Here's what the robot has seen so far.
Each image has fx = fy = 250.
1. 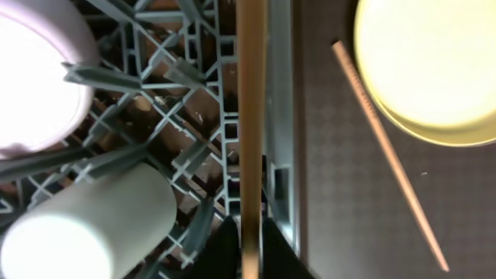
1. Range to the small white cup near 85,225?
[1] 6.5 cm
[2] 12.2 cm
[2]
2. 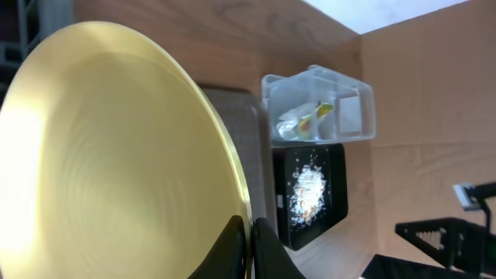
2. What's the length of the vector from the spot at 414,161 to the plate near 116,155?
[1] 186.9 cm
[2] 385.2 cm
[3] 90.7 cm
[3]
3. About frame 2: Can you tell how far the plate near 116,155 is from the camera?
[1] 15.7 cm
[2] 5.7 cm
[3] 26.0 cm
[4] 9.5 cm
[1]
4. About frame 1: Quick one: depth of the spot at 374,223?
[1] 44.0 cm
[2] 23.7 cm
[2]
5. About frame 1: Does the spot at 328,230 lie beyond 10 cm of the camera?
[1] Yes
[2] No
[1]
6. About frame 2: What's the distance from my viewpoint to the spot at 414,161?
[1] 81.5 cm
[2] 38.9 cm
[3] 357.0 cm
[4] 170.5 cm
[1]
